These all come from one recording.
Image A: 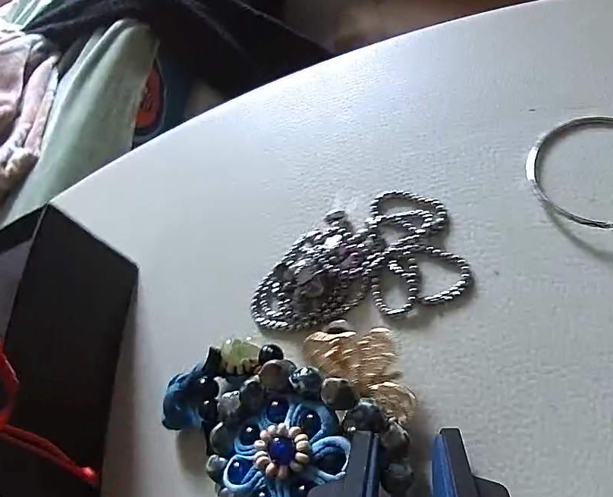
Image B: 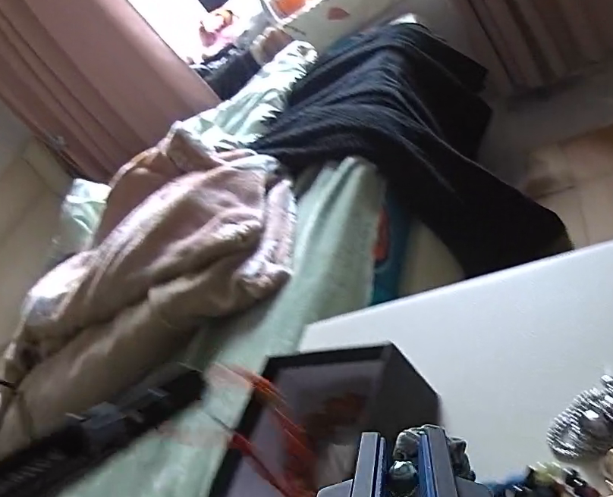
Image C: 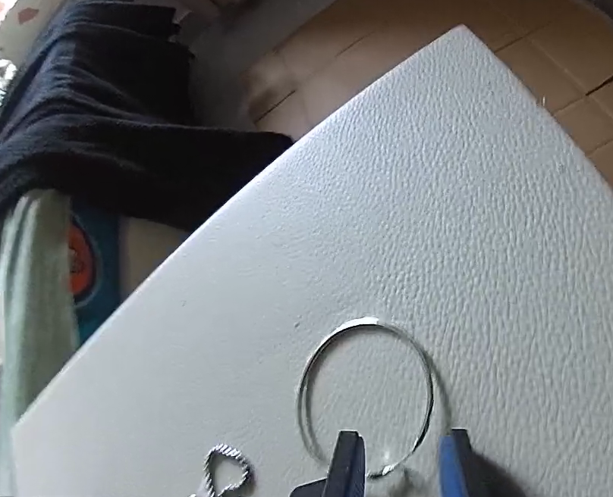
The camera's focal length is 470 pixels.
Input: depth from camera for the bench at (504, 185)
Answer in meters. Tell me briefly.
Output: Depth: 0.131 meters.
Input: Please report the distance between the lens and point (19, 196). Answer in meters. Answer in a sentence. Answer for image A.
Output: It's about 0.373 meters away.
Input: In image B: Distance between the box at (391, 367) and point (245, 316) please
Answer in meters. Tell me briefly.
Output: Looks like 0.302 meters.
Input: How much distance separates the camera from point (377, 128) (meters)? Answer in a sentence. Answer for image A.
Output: Its depth is about 0.184 meters.
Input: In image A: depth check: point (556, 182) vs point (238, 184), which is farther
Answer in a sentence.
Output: I think point (238, 184).
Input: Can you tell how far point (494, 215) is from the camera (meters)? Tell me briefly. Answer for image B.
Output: 0.794 meters or so.
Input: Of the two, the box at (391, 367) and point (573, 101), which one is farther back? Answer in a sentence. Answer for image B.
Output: Point (573, 101) is further.
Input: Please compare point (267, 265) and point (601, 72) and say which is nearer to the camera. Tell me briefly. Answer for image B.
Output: Point (267, 265), by the look of it.
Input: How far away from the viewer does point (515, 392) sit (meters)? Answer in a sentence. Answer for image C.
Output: Its depth is about 0.108 meters.
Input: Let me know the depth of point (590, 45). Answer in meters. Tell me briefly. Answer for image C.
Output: About 0.597 meters.
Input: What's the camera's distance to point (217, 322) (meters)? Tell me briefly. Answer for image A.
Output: 0.173 meters or so.
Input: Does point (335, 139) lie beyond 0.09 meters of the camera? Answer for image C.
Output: Yes
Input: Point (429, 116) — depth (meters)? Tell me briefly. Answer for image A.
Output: Approximately 0.174 meters.
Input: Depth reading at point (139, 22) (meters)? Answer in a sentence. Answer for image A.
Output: The depth is 0.540 meters.
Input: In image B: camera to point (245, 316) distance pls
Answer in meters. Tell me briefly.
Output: Around 0.513 meters.
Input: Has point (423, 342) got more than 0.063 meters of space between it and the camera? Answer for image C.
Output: Yes
